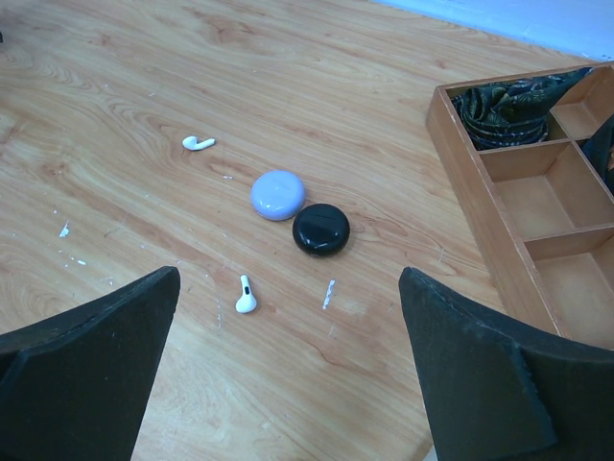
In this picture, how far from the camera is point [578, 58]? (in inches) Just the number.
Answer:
17.3
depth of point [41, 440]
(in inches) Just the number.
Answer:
2.9
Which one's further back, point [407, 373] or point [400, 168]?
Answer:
point [400, 168]
